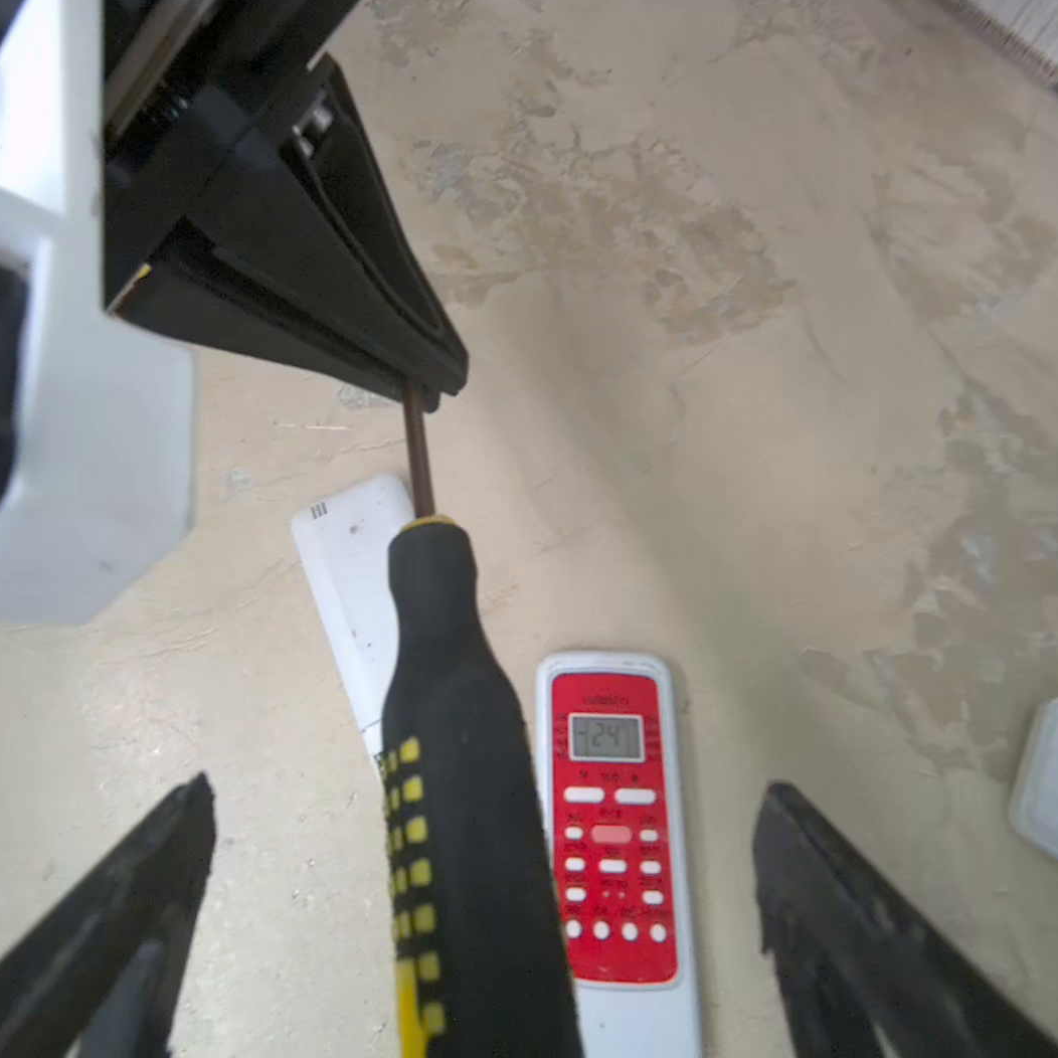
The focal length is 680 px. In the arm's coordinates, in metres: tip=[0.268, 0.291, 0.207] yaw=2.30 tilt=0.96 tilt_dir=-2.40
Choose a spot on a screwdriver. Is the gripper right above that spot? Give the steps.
Screwdriver: at (483, 976)
Going straight down, the gripper lands at: (476, 835)
Gap right in the picture ≈ 0.000 m
Gap up in the picture ≈ -0.016 m
Picture right, in the arm's axes = (cos(yaw), sin(yaw)) = (cos(2.30), sin(2.30)) = (-0.666, 0.746)
Picture up, in the arm's axes = (-sin(yaw), cos(yaw)) = (-0.746, -0.666)
Move = gap right · picture right + gap up · picture up = 0.000 · (-0.666, 0.746) + (-0.016) · (-0.746, -0.666) = (0.012, 0.011) m
Goal = tip + move = (0.268, 0.291) + (0.012, 0.011) = (0.280, 0.302) m
Length of the move = √(0.012² + 0.011²) = 0.016 m
Lined up (within 0.02 m)? 0.016 < 0.02, so yes
